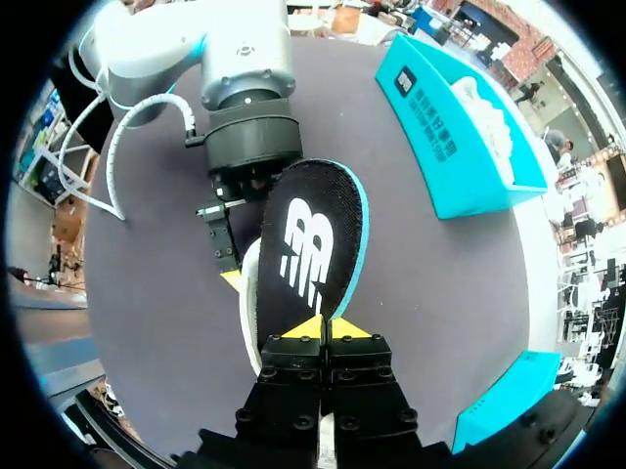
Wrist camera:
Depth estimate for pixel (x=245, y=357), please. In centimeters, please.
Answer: 21.0 centimeters
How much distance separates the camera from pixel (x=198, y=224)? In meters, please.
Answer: 0.230 meters
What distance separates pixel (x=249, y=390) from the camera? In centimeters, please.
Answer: 19.9 centimeters
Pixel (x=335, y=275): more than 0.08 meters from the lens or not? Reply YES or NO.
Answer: YES
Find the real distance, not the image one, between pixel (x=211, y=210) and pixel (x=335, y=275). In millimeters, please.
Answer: 130 millimeters
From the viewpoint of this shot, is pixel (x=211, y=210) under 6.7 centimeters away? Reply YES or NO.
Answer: NO
